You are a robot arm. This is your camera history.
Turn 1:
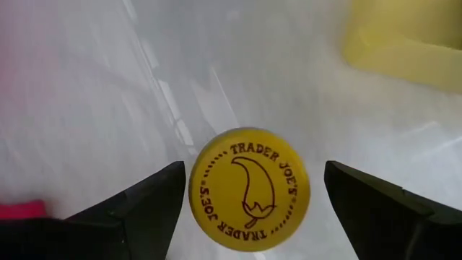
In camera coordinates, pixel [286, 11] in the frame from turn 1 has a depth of 20.6 cm.
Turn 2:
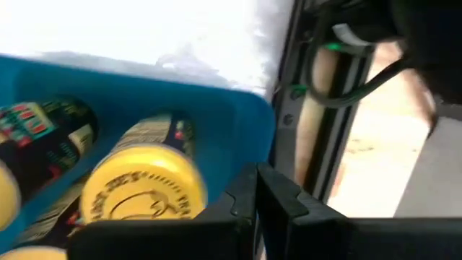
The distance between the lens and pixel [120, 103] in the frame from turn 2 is 18.7 cm.
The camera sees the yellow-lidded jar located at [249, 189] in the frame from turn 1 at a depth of 8.3 cm.
